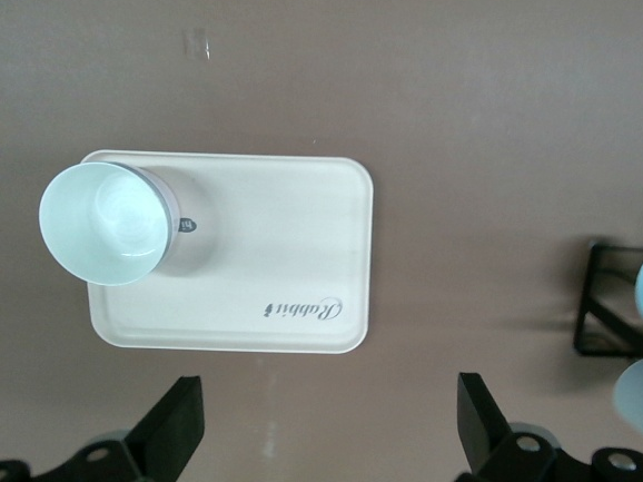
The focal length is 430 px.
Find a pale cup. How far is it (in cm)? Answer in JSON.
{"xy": [106, 224], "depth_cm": 44.2}
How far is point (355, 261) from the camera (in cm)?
47.3
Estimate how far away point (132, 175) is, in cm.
39.2
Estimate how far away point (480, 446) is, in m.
0.121
